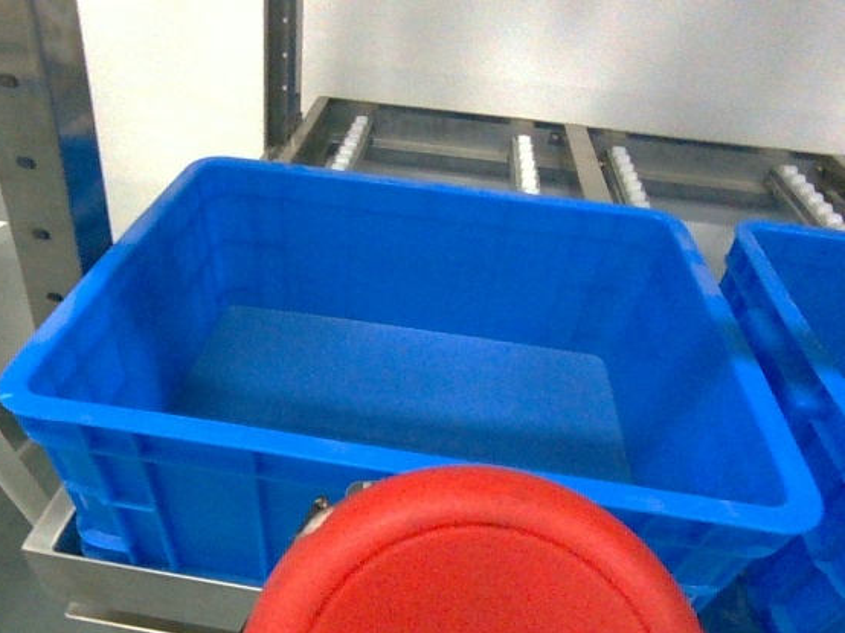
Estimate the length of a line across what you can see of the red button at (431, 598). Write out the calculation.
Physical span ~ 5.1 cm
Edges: (260, 598), (685, 598)
Span in pixels = 685 - 260 = 425 px
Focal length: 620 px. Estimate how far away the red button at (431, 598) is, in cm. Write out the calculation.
Depth = focal length * physical span / span in pixels = 620 * 5.1 / 425 = 7.4 cm
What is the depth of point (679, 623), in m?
0.069
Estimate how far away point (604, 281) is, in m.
0.559
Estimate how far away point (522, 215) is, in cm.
53.1
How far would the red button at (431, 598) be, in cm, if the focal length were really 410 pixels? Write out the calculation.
Depth = focal length * physical span / span in pixels = 410 * 5.1 / 425 = 4.9 cm
